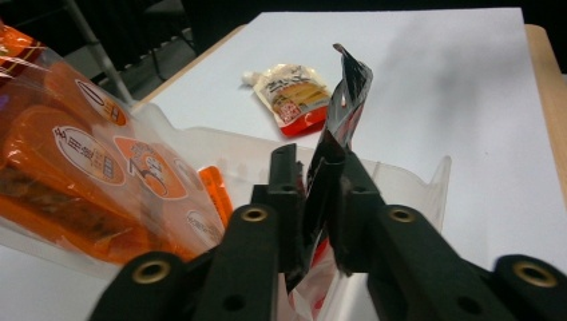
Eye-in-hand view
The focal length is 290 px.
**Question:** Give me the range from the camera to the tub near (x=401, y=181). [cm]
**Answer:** ~20.6 centimetres

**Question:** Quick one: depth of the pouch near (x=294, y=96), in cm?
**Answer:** ~35.9 centimetres

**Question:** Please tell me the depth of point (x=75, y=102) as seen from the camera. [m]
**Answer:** ~0.157 metres

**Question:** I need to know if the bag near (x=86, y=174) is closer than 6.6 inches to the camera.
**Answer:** Yes

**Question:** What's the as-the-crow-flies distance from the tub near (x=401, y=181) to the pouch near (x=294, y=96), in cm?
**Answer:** ~19.3 centimetres

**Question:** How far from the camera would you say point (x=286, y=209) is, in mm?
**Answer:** ~79 millimetres

